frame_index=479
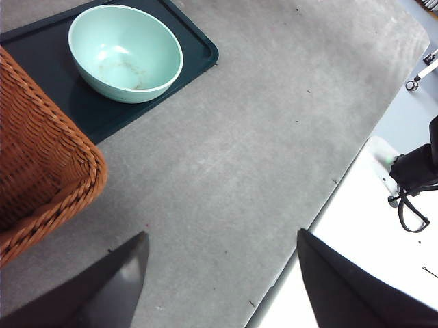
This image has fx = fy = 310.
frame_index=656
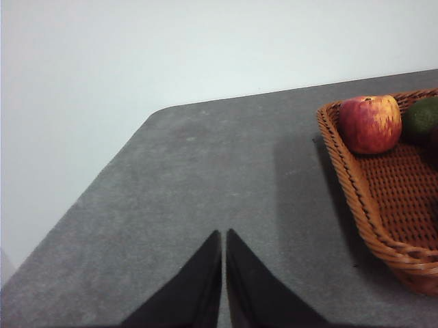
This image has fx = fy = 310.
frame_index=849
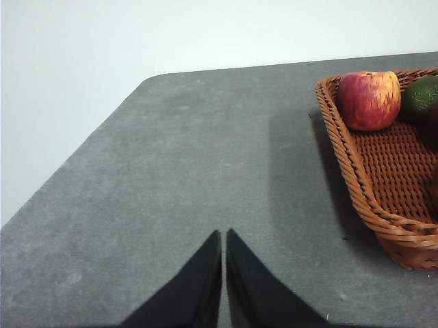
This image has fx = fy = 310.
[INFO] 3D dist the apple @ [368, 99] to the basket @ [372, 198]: 17.4 centimeters
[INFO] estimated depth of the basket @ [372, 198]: 21.1 centimeters
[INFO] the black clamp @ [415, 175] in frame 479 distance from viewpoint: 46.9 centimeters
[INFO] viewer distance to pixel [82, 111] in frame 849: 80.4 centimeters
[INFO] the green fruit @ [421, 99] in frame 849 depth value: 35.4 centimeters
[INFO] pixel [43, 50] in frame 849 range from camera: 73.8 centimeters
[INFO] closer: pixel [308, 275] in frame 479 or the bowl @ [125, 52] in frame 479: pixel [308, 275] in frame 479
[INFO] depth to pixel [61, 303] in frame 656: 28.1 centimeters
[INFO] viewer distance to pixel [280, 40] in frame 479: 54.6 centimeters
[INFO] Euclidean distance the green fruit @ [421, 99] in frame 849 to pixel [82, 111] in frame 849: 74.4 centimeters
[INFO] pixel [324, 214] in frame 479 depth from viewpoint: 42.5 centimeters
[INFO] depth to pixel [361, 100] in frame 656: 36.4 centimeters
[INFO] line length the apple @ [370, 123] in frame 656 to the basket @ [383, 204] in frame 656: 9.8 centimeters
